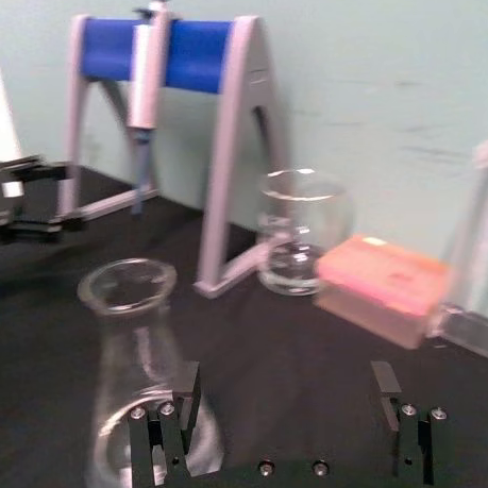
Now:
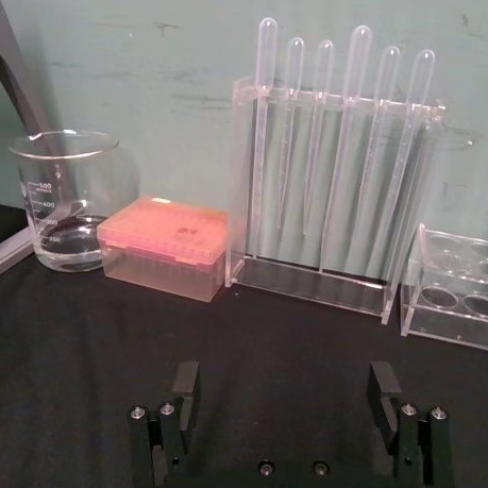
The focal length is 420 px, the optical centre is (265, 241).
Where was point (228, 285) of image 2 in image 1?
[429, 335]
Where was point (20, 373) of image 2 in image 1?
[249, 378]
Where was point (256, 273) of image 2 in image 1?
[462, 329]
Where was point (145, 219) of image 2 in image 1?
[359, 259]
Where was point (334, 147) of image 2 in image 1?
out of view
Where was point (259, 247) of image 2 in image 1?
[470, 302]
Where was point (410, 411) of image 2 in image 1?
on the gripper
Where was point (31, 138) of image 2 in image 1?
[270, 175]
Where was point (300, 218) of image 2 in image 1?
out of view
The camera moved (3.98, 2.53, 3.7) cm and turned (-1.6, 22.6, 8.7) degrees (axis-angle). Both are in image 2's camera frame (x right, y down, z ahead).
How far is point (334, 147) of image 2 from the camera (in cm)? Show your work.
In image 1: out of view, so can't triangulate
Depth ~ 37.4 cm
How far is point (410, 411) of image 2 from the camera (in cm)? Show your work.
In image 1: it moves with the camera, so can't triangulate
Depth ~ 13.8 cm
